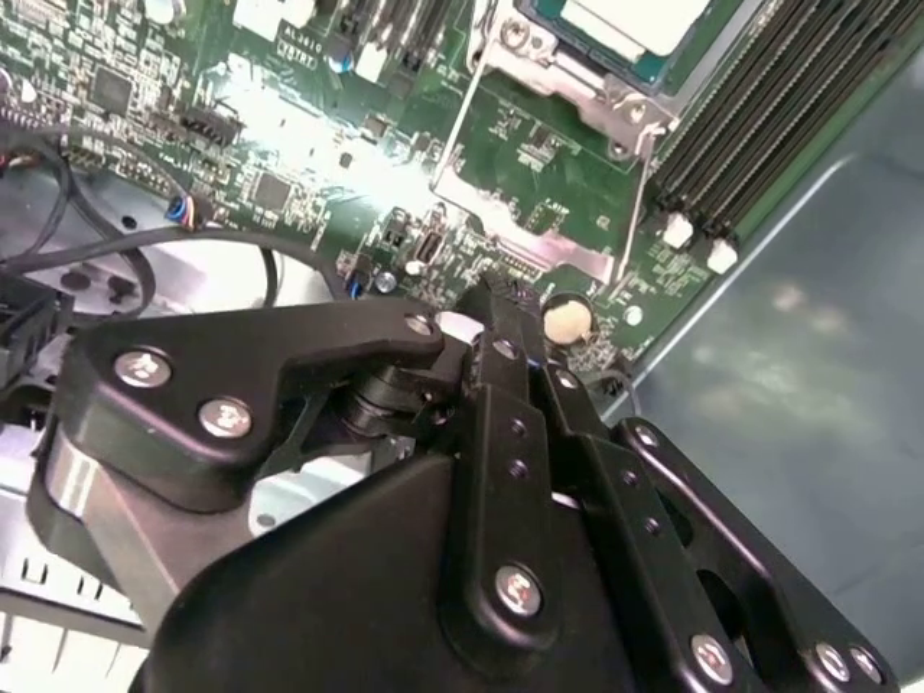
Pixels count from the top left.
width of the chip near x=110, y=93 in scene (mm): 12
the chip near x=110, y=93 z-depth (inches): 7.4
